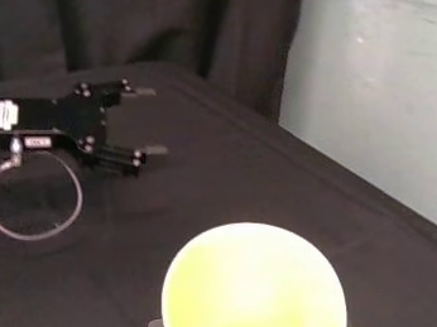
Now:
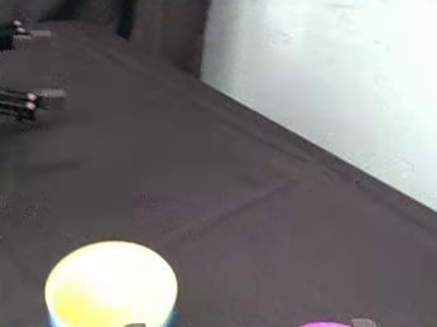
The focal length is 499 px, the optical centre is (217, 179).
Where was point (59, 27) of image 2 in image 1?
[147, 69]
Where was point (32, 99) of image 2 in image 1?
[137, 156]
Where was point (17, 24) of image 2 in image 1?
[124, 83]
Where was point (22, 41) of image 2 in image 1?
[128, 98]
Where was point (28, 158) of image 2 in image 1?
[122, 201]
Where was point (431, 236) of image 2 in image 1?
out of view
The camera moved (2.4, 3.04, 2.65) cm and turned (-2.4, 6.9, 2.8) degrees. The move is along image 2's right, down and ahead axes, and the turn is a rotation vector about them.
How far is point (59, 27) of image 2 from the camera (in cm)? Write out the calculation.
In image 1: (147, 69)
Lens distortion: small
Corrected for the turn = (147, 69) rotated by (2.4, -6.9, -2.8) degrees = (77, 49)
Parallax in y = 49 − 27 = 22 px
Pixels from centre = 49 − 179 = -130 px
Depth = (focal length × move down − pixels from centre × move ahead) ÷ parallax = (499 × 3.04 − (-130) × 2.65) ÷ 22 = (1516.96 − (-344.5)) ÷ 22 = 1861.46 ÷ 22 = 84.6 cm
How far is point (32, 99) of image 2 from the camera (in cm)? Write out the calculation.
In image 1: (137, 156)
Lens distortion: small
Corrected for the turn = (137, 156) rotated by (2.4, -6.9, -2.8) degrees = (72, 140)
Parallax in y = 140 − 99 = 41 px
Pixels from centre = 140 − 179 = -39 px
Depth = (focal length × move down − pixels from centre × move ahead) ÷ parallax = (499 × 3.04 − (-39) × 2.65) ÷ 41 = (1516.96 − (-103.35)) ÷ 41 = 1620.31 ÷ 41 = 39.5 cm
